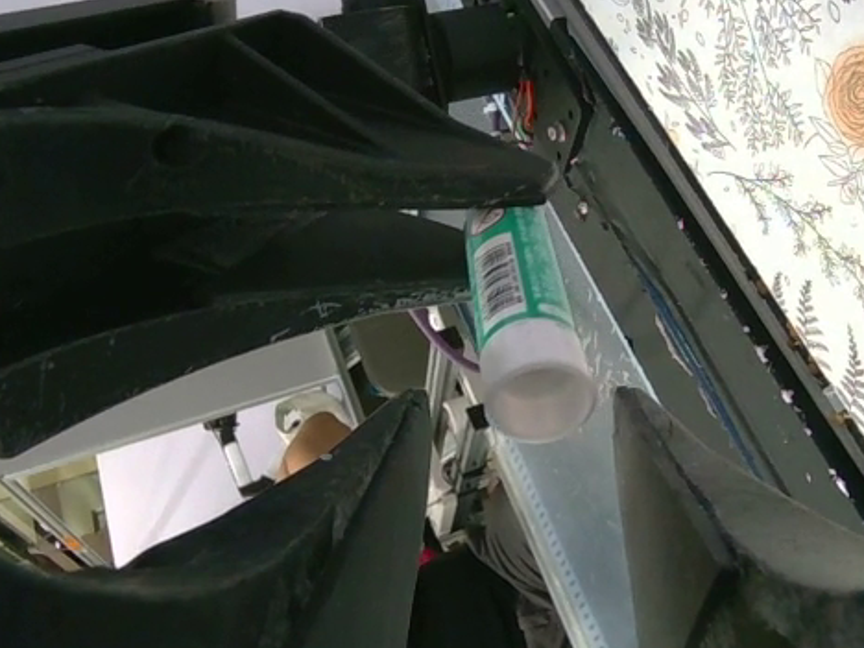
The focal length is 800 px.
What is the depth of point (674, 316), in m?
0.49
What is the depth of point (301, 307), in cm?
17.4
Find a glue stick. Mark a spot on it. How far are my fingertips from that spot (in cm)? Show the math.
Where the fingertips would meet: at (522, 399), depth ~ 14.9 cm
Glue stick: at (538, 379), depth ~ 13.7 cm
Ahead = object depth - fingertip depth = 13.7 - 14.9 = -1.2 cm
Right of the fingertips ~ 0.3 cm
Down from the fingertips ~ -0.5 cm
Distance = sqrt(ahead**2 + right**2 + down**2) = sqrt((-1.2)**2 + 0.3**2 + (-0.5)**2) = 1.3 cm
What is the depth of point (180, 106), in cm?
16.6
